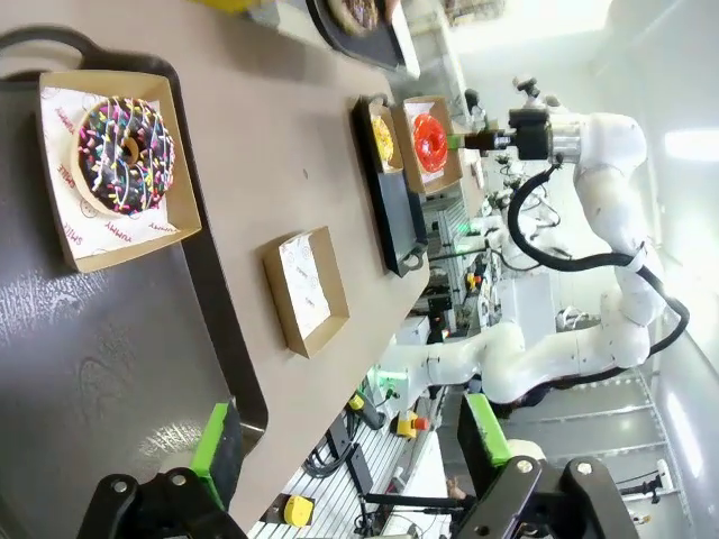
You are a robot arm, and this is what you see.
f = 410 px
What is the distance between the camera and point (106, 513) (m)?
0.071 m
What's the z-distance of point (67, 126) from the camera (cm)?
23.8 cm
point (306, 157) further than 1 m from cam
No
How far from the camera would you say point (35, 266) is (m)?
0.220 m
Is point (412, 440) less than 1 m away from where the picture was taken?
No
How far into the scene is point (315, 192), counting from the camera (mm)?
601 mm
